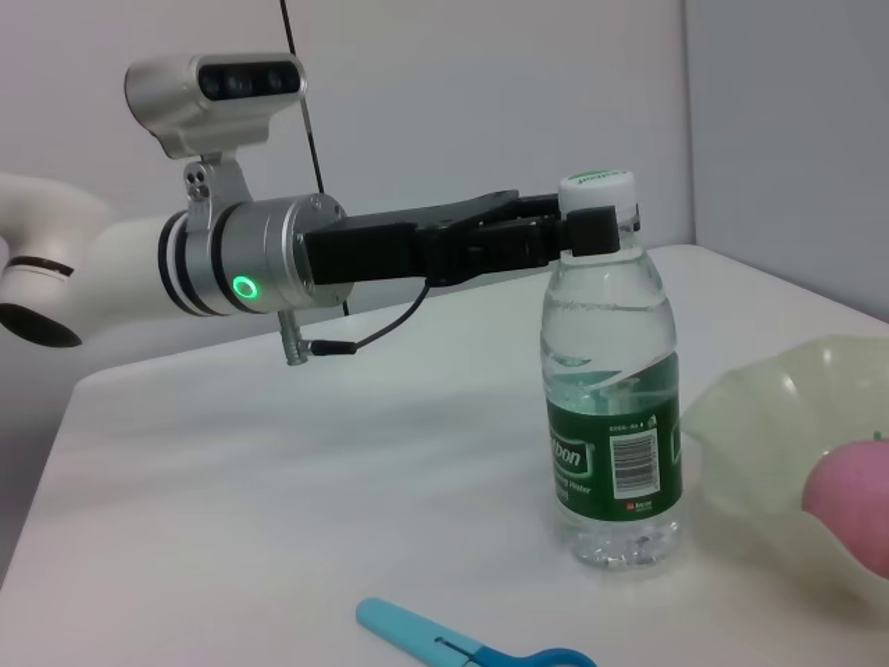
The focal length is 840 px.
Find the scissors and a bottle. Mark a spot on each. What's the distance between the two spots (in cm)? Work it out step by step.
Scissors: at (418, 632), depth ≈ 35.7 cm
Bottle: at (609, 360), depth ≈ 35.4 cm
Gap across the image ≈ 14.0 cm
Depth gap = 35.7 − 35.4 = 0.3 cm
Distance = √(gap across the image² + depth gap²) = √(14.0² + 0.3²) = 14.0 cm
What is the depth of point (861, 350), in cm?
45.5
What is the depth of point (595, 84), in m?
0.784
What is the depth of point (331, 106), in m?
0.742
